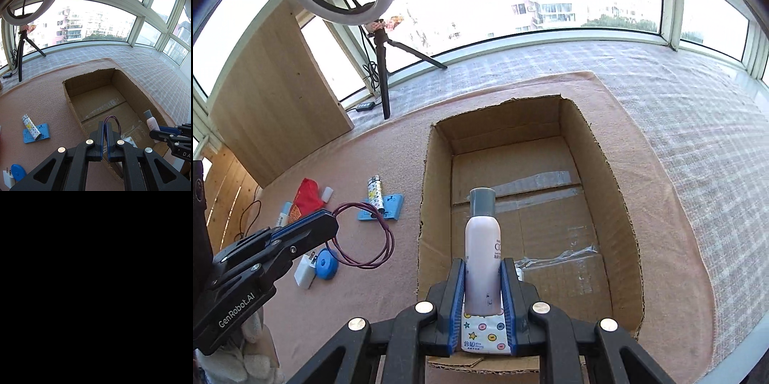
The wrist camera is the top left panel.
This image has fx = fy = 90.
Q: distance from the surface at x=140, y=119 to the surface at x=150, y=104?
A: Approx. 5.8 cm.
Q: Say the depth of the blue card at x=44, y=132.
A: Approx. 17.2 cm.
Q: Note to self: check how much farther the surface at x=140, y=119 is from the camera than the pale pink bottle at x=151, y=122.
A: Approx. 8.7 cm.
Q: Now find how far the pale pink bottle at x=151, y=122 is from the surface at x=52, y=64.
A: Approx. 40.8 cm.
Q: Out of the patterned lighter at x=31, y=127 and the surface at x=52, y=64, which one is the farther away?
A: The surface at x=52, y=64.
Q: When you look at this photo, can you tell me which of the two, the surface at x=156, y=68 or the surface at x=33, y=58, is positioned farther away from the camera that took it?
A: The surface at x=156, y=68.
Q: Could you tell me how far apart the patterned lighter at x=31, y=127 and the blue card at x=44, y=132 really are?
A: Approx. 3.6 cm.
Q: Which one is farther, camera-wise: the surface at x=165, y=57 or the surface at x=150, y=104?
A: The surface at x=165, y=57.
